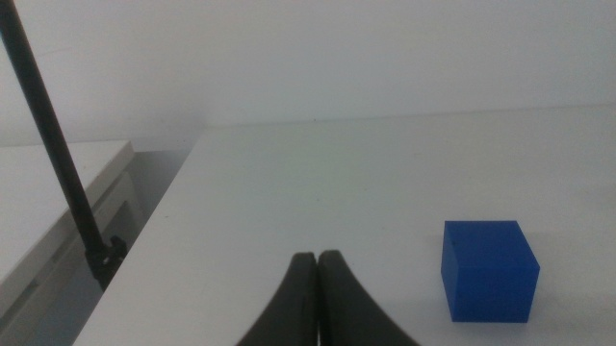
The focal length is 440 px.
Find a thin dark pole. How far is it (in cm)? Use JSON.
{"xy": [58, 164], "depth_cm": 41.1}
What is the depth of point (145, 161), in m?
0.669
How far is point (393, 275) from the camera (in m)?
0.345
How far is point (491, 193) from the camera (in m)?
0.431
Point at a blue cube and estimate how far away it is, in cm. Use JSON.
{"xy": [488, 271], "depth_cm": 27.9}
